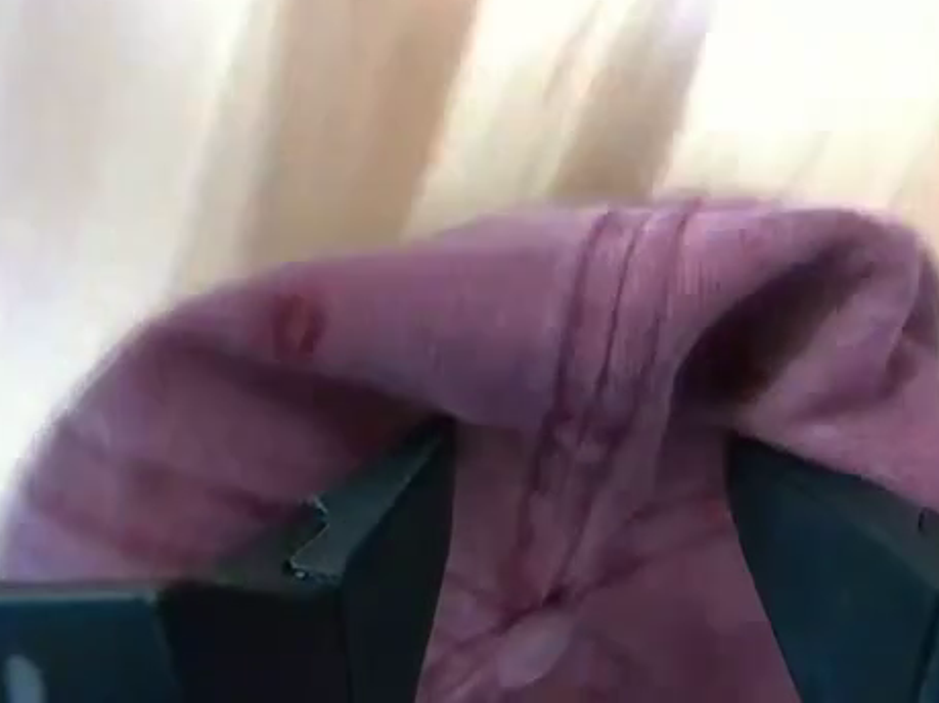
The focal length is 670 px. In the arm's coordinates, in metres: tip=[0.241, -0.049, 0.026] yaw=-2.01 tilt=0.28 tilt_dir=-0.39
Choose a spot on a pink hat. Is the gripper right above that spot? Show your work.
Pink hat: at (584, 356)
Spot straight below the gripper: (608, 457)
Error right in the image ≈ -0.005 m
Error up in the image ≈ 0.017 m
Image right, in the arm's axes = (cos(yaw), sin(yaw)) = (cos(-2.01), sin(-2.01)) = (-0.425, -0.905)
Image up, in the arm's axes = (-sin(yaw), cos(yaw)) = (0.905, -0.425)
Move = error right × image right + error up × image up = -0.005 × (-0.425, -0.905) + 0.017 × (0.905, -0.425) = (0.018, -0.003) m
Target = tip + move = (0.241, -0.049) + (0.018, -0.003) = (0.259, -0.052) m
Length of the move = √(0.018² + (-0.003)²) = 0.018 m
Lined up (within 0.02 m)? 0.018 < 0.02, so yes
